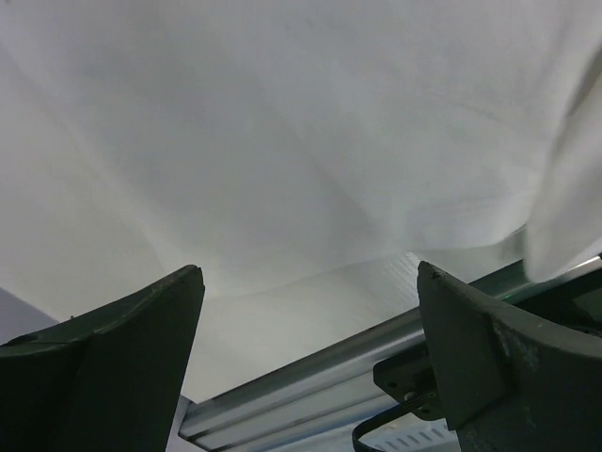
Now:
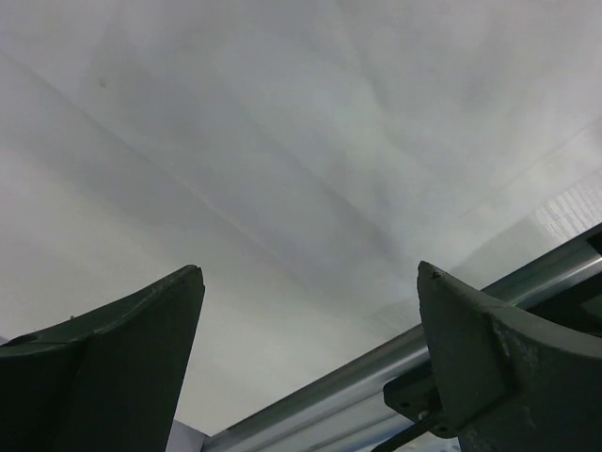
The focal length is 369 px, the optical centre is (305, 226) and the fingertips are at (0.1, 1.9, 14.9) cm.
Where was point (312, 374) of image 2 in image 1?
[305, 349]
